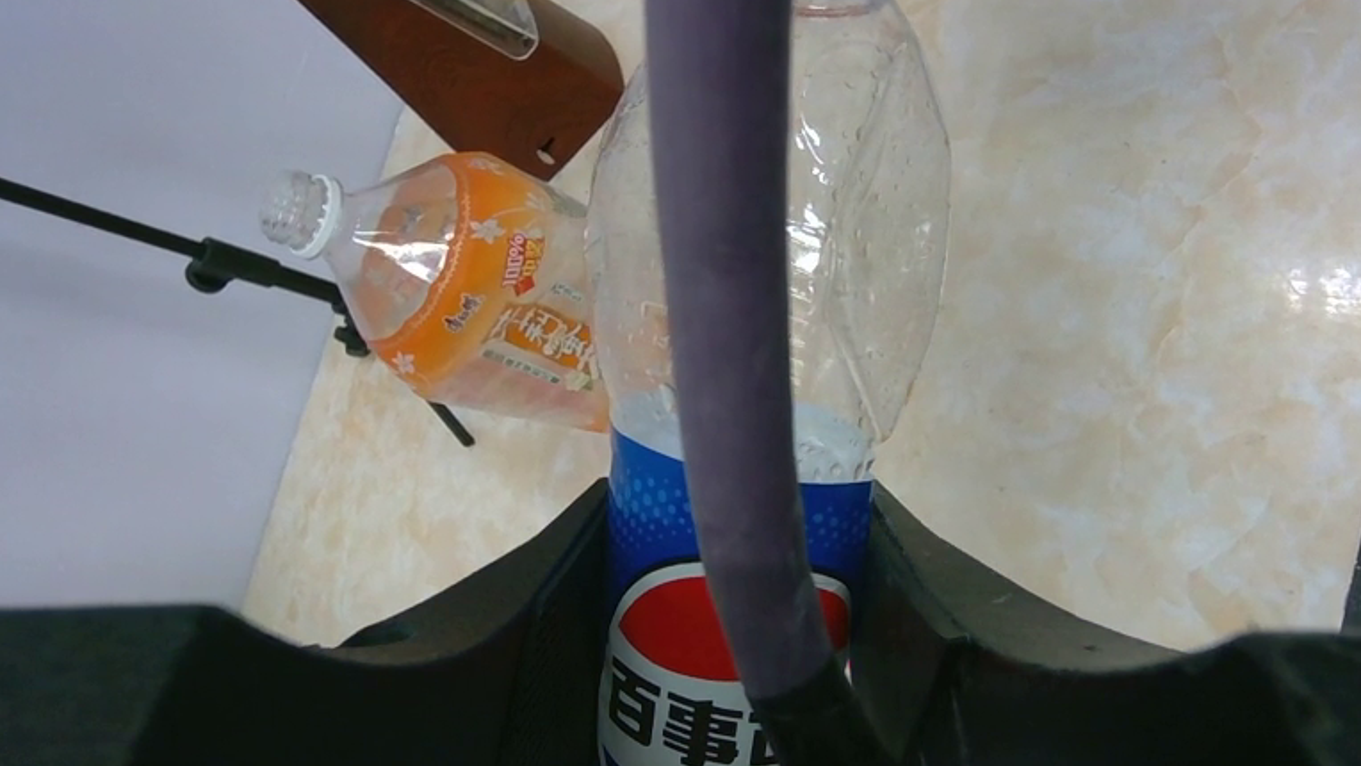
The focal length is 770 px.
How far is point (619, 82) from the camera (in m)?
0.49
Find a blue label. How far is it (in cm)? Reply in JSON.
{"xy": [684, 754], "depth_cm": 10.4}
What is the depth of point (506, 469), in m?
0.48
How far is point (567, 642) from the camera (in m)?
0.10
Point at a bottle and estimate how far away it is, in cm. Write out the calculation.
Pixel: (449, 246)
Edges: (418, 168), (445, 404)
Apparent size = √((445 − 418)² + (404 − 168)²) = 238 px
Actual size ≈ 9.6 cm
Distance = focal length × actual size / apparent size = 770 × 9.6 / 238 = 31.1 cm
